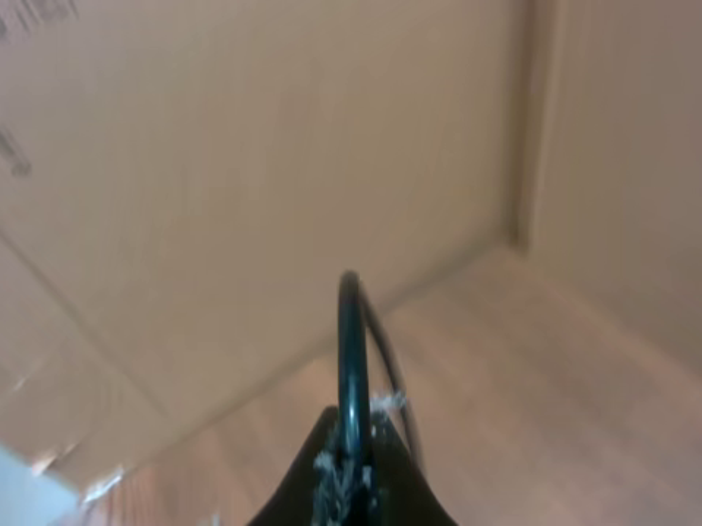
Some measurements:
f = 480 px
Q: Depth reading at the point at <363, 62>? Reply in plain English.
A: Estimated at 48.4 cm.
Q: Identify the one closer to the camera: the point at <391, 73> or the point at <435, 170>. Reply in plain English.
A: The point at <391, 73> is the nearer one.
Q: Find the distance between the point at <141, 333> and the camera. Reply in plain English.
A: The point at <141, 333> sits about 53.0 cm away.
Q: Judging by depth only, is the point at <205, 491> nearer to the viewer than the point at <127, 51>?
A: No
Q: Need depth of the point at <114, 37> from the camera. Reply in plain English.
A: 35.6 cm.
